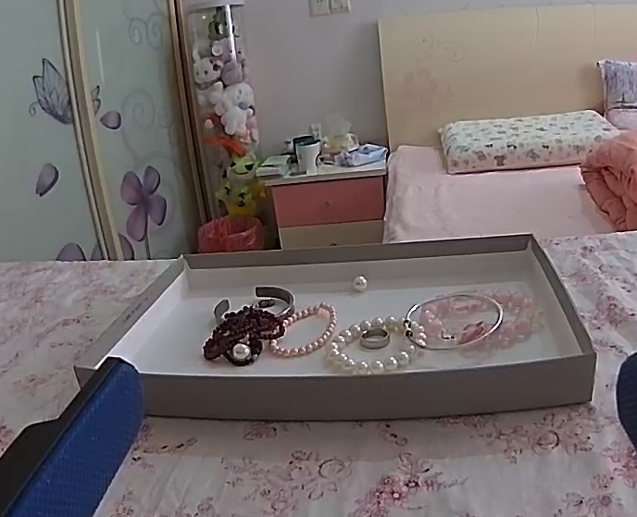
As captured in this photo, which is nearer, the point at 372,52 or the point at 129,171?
the point at 129,171

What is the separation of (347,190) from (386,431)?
185.1 cm

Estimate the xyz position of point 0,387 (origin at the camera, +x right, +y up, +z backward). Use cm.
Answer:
(-25.3, -10.8, -39.6)

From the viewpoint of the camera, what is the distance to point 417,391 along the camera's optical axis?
1.008 ft

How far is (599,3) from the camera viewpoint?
80.26 inches

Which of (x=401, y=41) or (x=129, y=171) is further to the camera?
(x=401, y=41)

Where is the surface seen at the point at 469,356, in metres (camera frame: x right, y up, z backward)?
(0.099, -0.067, -0.368)

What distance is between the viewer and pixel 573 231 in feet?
4.34

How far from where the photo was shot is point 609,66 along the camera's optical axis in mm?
1983

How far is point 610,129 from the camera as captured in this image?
1.83 m

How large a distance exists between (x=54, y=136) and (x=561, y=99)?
1.91 meters

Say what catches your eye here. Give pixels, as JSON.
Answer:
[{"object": "pale pink bead bracelet", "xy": [522, 311]}]

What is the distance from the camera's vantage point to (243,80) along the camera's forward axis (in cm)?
224.2

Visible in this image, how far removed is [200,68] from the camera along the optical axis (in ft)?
7.22

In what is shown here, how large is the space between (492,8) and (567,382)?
221.8 cm

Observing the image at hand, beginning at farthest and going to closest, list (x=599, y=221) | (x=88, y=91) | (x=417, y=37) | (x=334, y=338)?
(x=417, y=37)
(x=88, y=91)
(x=599, y=221)
(x=334, y=338)

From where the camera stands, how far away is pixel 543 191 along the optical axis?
1.60 meters

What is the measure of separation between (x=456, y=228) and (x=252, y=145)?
1.17 meters
